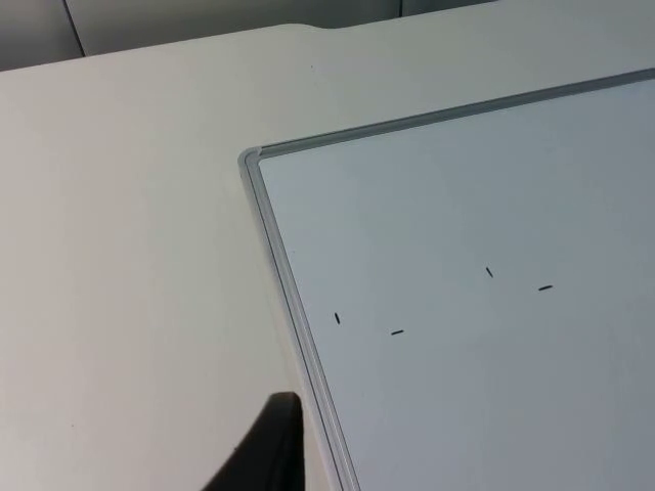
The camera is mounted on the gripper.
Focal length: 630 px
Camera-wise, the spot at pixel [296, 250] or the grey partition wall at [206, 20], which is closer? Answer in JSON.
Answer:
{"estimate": "spot at pixel [296, 250]"}
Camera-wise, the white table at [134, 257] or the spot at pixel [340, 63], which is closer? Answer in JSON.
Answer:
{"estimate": "white table at [134, 257]"}
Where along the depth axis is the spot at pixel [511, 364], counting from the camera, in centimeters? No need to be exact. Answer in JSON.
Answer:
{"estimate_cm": 43}
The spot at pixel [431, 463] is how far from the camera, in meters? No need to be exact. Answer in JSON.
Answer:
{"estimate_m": 0.39}
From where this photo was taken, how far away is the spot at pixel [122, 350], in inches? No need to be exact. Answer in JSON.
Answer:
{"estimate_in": 18}
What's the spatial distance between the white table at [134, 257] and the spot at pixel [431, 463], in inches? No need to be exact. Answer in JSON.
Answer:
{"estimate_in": 11}
